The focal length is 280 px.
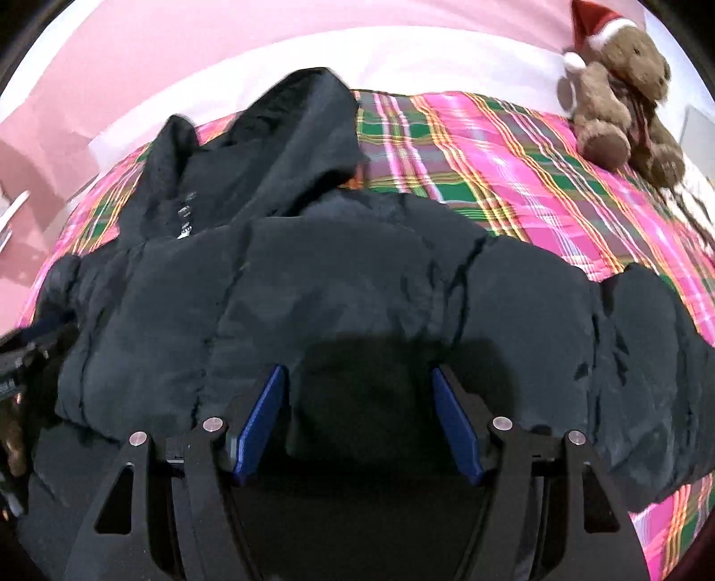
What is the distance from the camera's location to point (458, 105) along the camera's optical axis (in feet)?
1.347

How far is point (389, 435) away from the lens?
9.7 cm

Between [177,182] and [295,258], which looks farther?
[177,182]

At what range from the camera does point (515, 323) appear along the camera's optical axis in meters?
0.119

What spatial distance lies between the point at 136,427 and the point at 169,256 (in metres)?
0.099

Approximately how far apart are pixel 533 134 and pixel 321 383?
532 mm

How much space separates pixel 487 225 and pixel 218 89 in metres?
0.660

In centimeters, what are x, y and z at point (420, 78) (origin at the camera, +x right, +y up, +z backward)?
(14.1, 48.4, -44.6)

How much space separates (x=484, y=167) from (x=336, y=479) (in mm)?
345

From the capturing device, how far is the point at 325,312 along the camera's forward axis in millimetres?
121

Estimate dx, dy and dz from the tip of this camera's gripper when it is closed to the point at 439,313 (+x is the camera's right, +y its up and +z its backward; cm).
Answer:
(3.9, 3.0, 0.0)

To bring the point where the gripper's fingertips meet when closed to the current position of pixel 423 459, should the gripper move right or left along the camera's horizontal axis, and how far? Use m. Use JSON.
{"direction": "right", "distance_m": 0.026}

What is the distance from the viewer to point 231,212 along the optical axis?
0.187 m

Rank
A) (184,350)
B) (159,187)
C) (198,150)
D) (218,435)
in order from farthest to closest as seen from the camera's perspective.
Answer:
(198,150), (159,187), (184,350), (218,435)

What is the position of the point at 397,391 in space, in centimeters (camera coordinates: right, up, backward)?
(1.7, -3.7, -10.6)

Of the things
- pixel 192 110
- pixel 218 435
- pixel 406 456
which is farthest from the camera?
pixel 192 110

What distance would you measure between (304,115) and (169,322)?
188 mm

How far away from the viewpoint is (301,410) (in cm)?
10.4

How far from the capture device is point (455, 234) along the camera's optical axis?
0.163 metres

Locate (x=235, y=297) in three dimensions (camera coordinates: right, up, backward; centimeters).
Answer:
(-5.9, 0.1, -12.6)

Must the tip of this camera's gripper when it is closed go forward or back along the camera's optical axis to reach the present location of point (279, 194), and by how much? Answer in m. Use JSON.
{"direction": "forward", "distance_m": 0.047}

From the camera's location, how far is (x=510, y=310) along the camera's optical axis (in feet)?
0.407

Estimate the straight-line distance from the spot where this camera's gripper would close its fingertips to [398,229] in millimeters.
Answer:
79

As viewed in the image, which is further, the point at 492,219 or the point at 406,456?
the point at 492,219

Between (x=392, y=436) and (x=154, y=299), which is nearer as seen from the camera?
(x=392, y=436)

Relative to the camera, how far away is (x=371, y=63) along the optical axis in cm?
42.7

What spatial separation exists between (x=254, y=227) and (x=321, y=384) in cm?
9.1
